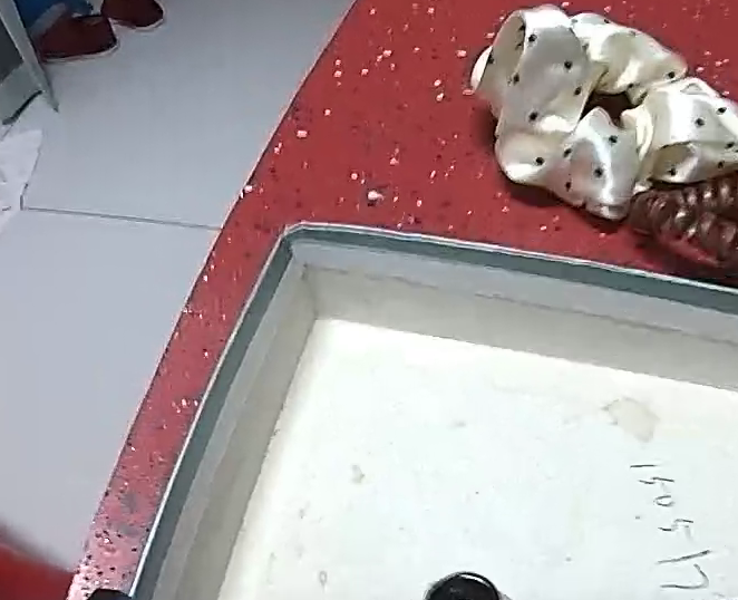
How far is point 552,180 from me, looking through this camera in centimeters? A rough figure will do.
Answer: 20 cm
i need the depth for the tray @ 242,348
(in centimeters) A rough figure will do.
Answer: 15 cm
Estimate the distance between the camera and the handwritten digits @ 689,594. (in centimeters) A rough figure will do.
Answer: 13 cm
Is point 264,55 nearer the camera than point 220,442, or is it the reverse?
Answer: Point 220,442
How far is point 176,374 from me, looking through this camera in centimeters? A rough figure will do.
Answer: 19 cm
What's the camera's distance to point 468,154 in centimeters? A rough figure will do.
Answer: 23 cm
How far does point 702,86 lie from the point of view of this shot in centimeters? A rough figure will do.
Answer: 22 cm
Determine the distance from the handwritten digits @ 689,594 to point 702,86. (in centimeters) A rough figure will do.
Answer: 17 cm
